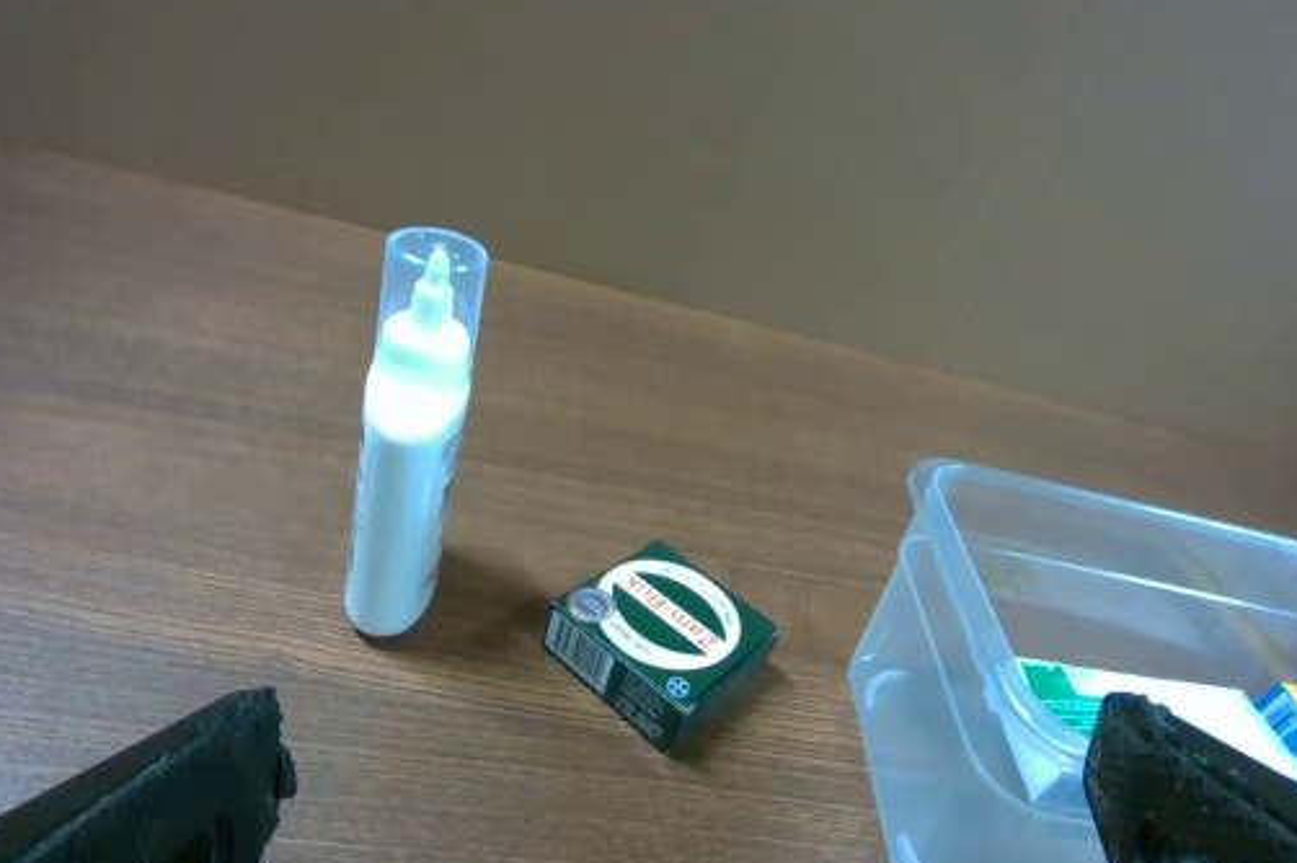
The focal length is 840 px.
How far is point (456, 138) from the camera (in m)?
0.548
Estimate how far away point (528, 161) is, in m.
0.558
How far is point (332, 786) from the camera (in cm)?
24.6
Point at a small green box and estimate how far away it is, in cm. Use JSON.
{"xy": [657, 639], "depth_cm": 29.7}
